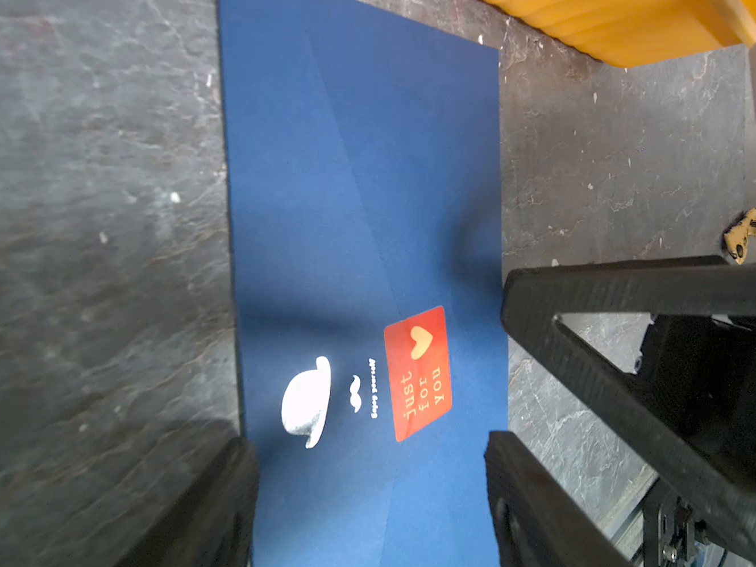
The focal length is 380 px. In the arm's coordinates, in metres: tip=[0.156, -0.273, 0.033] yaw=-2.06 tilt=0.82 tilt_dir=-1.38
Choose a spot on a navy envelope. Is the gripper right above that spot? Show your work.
Navy envelope: at (364, 99)
Where the gripper would land: (329, 432)
Error right in the picture ≈ 0.011 m
Error up in the picture ≈ 0.092 m
Picture right, in the arm's axes = (cos(yaw), sin(yaw)) = (cos(-2.06), sin(-2.06)) = (-0.470, -0.883)
Picture up, in the arm's axes = (-sin(yaw), cos(yaw)) = (0.883, -0.470)
Move = error right * picture right + error up * picture up = 0.011 * (-0.470, -0.883) + 0.092 * (0.883, -0.470) = (0.076, -0.053) m
Goal = tip + move = (0.156, -0.273) + (0.076, -0.053) = (0.232, -0.326) m
Length of the move = sqrt(0.076^2 + (-0.053)^2) = 0.093 m
Lined up (within 0.02 m)? 0.093 >= 0.02, so no
